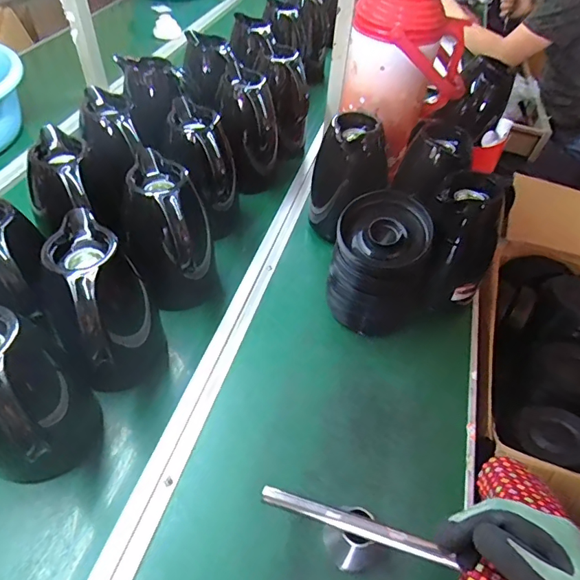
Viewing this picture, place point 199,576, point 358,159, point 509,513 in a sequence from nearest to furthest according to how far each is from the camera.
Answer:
point 509,513
point 199,576
point 358,159

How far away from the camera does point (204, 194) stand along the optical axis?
0.77 meters

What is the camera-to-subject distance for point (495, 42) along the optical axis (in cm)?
135.7

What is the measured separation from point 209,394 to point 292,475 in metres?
0.15

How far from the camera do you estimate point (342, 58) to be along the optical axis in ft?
2.82

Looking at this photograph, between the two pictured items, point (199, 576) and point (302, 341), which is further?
point (302, 341)

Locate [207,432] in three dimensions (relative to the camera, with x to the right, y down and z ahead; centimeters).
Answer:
(-10.3, 17.8, 57.1)

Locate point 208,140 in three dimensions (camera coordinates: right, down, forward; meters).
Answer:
(-0.119, -0.219, 0.670)

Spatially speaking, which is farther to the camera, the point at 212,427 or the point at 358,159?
the point at 358,159

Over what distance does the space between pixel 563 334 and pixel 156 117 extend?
0.82m

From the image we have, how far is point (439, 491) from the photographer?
542mm

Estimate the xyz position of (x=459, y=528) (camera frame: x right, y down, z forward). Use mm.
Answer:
(135, 190, 364)

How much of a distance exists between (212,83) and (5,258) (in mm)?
615

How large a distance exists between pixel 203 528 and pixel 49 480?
0.606ft

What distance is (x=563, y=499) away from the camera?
0.60 metres

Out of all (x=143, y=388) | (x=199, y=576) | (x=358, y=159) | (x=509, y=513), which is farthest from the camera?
(x=358, y=159)

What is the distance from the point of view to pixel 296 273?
75.9cm

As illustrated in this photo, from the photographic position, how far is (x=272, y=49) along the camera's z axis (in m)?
0.94

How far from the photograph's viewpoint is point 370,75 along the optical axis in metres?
0.80

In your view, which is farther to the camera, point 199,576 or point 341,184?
point 341,184

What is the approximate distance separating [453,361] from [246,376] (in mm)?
293

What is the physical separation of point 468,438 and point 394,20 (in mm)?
651

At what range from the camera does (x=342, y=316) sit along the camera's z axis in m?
0.67
